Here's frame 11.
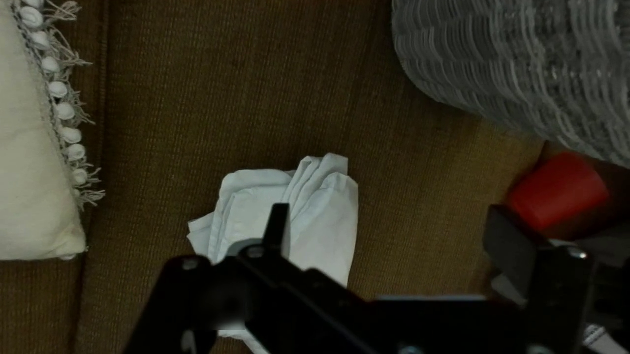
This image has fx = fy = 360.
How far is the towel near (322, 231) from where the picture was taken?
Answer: roughly 36.1 centimeters
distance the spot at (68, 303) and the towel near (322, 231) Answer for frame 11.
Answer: roughly 28.7 centimeters
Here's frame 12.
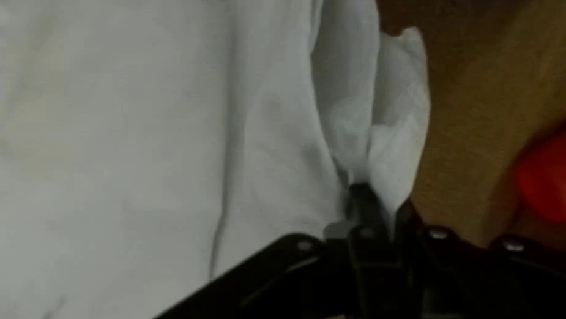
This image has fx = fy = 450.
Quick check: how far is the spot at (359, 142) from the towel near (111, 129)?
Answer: roughly 10.8 centimeters
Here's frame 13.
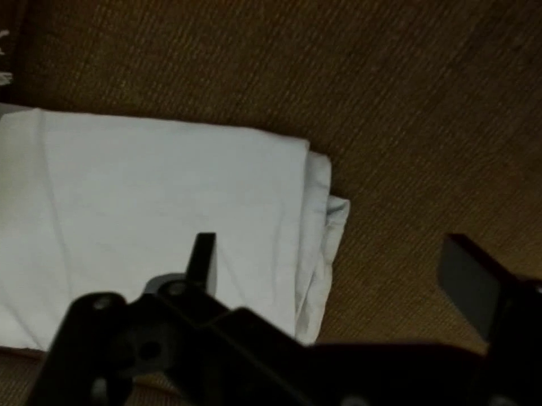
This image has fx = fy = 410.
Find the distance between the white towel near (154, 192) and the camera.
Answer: roughly 27.2 centimeters
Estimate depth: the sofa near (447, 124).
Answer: roughly 26.2 centimeters
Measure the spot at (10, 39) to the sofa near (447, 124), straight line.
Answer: roughly 26.7 centimeters
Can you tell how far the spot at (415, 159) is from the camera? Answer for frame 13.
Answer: roughly 27.0 centimeters
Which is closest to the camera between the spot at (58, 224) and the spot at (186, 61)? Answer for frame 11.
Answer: the spot at (58, 224)
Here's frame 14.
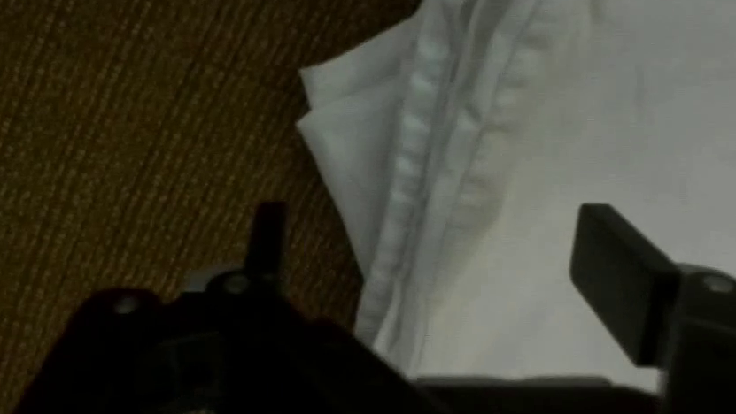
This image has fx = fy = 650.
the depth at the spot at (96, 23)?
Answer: roughly 18.4 centimeters
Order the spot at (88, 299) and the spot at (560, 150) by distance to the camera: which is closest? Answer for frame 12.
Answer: the spot at (88, 299)
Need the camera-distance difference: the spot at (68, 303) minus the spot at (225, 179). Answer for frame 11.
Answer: roughly 6.5 centimeters
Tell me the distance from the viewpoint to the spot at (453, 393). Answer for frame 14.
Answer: roughly 9.5 centimeters
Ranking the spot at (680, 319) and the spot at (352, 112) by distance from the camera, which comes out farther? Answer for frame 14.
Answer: the spot at (352, 112)
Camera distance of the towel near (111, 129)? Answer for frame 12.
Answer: roughly 19.6 centimeters
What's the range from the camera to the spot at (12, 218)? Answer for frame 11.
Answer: roughly 27.0 centimeters
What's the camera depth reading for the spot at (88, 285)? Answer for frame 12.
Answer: roughly 20.2 centimeters
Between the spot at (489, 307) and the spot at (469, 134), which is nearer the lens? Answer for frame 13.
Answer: the spot at (489, 307)
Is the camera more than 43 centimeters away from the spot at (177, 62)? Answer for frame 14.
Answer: nope
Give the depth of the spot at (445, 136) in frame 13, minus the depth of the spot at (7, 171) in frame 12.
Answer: 8.0 centimeters
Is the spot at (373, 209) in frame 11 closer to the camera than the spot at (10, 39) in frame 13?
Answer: nope
